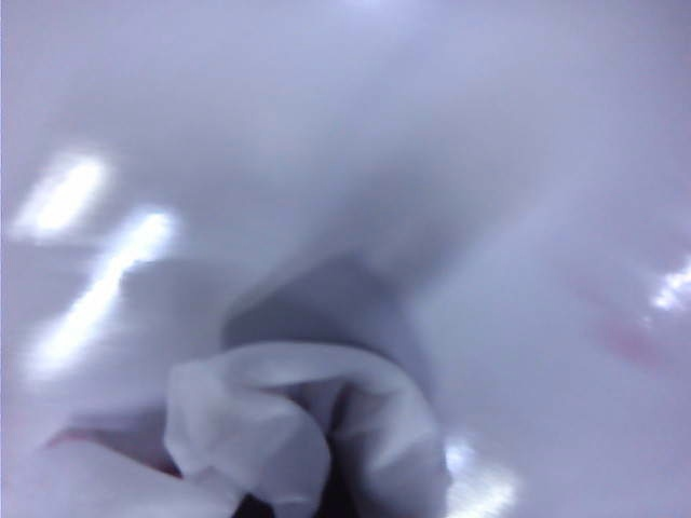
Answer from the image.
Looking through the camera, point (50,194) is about 101 mm away.
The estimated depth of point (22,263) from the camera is 110 mm.
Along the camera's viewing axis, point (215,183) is 98 mm out.
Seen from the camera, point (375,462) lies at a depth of 103 mm.
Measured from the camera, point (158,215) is 104 mm away.
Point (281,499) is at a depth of 80 mm.
